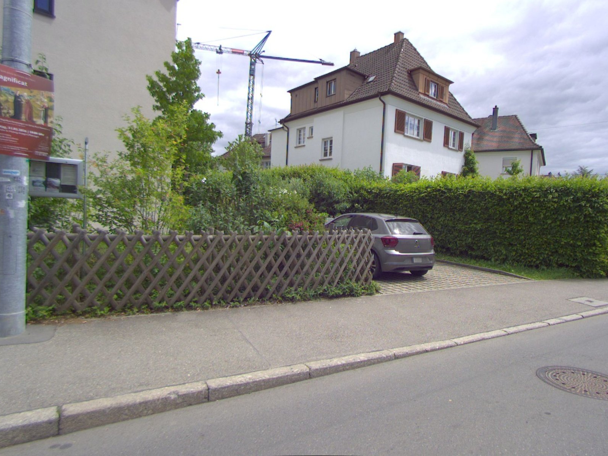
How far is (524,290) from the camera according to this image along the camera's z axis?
7676 mm

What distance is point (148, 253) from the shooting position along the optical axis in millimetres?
5006

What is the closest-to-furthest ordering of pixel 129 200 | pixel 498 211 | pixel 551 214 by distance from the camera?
pixel 129 200 → pixel 551 214 → pixel 498 211

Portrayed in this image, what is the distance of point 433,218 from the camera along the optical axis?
13041 mm

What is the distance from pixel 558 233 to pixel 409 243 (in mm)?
5429

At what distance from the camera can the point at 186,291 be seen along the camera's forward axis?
5428 millimetres

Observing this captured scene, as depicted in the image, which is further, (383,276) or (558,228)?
(558,228)

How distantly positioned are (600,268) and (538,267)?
2.06 metres

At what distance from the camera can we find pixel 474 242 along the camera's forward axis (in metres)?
12.0

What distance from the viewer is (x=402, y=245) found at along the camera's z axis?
816 cm

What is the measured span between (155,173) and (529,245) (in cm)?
1042

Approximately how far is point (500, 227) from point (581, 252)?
2.15 metres

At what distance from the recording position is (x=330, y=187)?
1529cm

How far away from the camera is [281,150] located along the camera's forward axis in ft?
95.5

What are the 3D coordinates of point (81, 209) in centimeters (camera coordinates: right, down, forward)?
(-332, -26, 574)

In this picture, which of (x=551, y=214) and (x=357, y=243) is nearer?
(x=357, y=243)

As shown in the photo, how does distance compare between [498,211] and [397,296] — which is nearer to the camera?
[397,296]

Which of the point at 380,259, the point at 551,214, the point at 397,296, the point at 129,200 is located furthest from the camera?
the point at 551,214

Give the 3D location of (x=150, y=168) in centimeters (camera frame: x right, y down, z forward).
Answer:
(-254, -96, 634)

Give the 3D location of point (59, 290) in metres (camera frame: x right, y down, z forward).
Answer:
(-2.93, 0.73, 4.63)

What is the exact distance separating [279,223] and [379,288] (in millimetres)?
2213

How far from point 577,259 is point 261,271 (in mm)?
9552

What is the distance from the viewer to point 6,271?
3966 mm
